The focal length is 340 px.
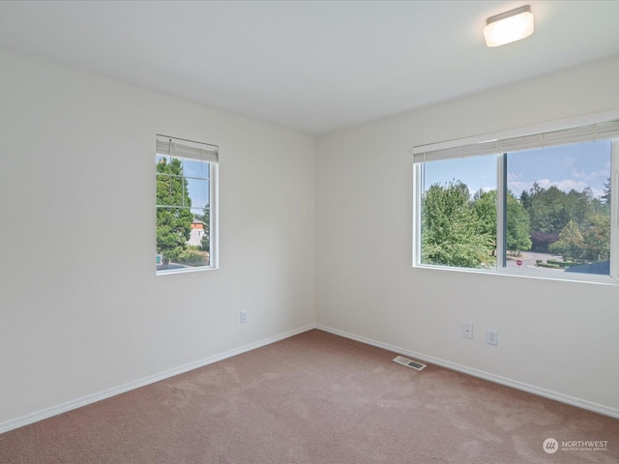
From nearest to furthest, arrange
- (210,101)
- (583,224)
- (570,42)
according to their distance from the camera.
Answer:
(570,42), (583,224), (210,101)

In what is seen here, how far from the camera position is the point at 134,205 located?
272cm

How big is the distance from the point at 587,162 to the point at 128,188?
346cm

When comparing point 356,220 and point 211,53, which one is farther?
point 356,220

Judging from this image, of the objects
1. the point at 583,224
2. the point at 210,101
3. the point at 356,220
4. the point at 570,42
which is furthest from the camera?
the point at 356,220

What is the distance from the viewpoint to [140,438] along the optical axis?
6.81 feet

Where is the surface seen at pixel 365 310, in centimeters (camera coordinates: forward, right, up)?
(374, 61, -87)

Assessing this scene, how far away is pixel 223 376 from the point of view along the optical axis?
115 inches

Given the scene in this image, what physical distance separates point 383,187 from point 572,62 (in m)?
1.74

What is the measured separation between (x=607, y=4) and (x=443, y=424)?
2.55 metres

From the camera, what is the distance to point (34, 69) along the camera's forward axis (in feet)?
7.45

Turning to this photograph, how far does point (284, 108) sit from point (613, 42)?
94.3 inches

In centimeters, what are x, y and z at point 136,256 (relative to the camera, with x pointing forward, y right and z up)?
(273, -139, -20)

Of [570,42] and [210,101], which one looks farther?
[210,101]

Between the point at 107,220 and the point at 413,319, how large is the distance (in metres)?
2.82

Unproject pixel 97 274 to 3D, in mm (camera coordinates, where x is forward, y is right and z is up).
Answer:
(2525, -1577, -313)

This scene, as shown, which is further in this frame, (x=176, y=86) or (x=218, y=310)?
(x=218, y=310)

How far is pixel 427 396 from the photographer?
8.41 feet

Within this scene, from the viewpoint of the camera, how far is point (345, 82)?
2.65 meters

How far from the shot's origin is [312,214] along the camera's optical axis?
13.9 feet

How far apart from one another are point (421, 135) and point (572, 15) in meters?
1.48

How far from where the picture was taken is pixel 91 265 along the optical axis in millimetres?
2498

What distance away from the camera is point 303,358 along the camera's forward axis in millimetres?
3318
